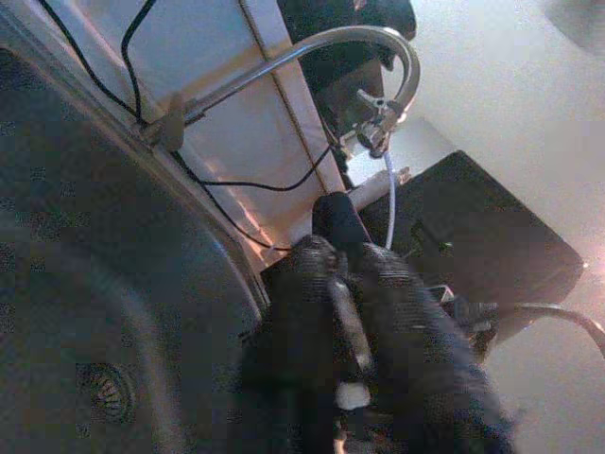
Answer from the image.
Q: Taking depth into account, what's the distance between pixel [254, 60] and pixel [36, 74]? Measure in cm.
A: 25.3 centimetres
Q: From the camera, how far is pixel [254, 60]? Measure in cm.
A: 49.6 centimetres
Q: Farther one, pixel [152, 286] or pixel [132, 147]?
A: Pixel [152, 286]
Q: Pixel [102, 197] to pixel [132, 147], how far? Measure in cm.
A: 6.9 centimetres
Q: What's the camera's distance to pixel [36, 74]? Measure in cm.
A: 32.5 centimetres
Q: In this picture, how far from the camera is pixel [260, 44]? Measure in cm.
A: 47.8 centimetres
Q: What is the true 3D distance from pixel [152, 286] to pixel [260, 44]? Measure in cm.
A: 36.5 centimetres
